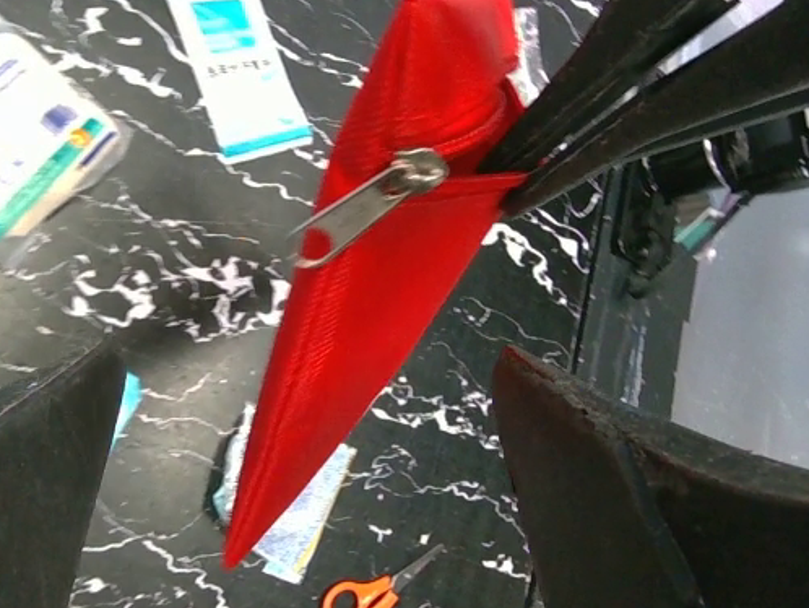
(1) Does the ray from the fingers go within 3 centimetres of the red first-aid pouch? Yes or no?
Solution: No
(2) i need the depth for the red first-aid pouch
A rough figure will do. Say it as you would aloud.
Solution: Eleven centimetres
